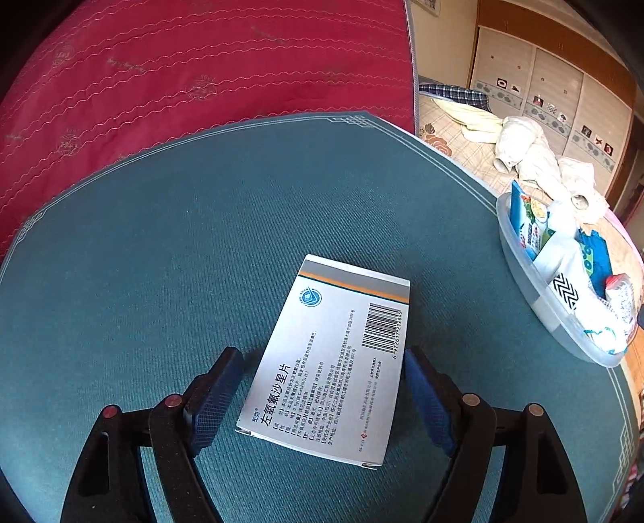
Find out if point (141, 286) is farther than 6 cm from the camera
Yep.
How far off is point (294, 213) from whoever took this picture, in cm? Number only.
20.0
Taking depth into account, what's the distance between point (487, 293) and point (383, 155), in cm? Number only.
22.5
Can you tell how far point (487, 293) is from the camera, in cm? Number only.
16.3
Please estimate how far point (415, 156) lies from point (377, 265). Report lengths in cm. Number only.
23.8
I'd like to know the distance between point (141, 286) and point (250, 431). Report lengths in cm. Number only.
13.1
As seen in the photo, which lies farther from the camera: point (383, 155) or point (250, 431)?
point (383, 155)
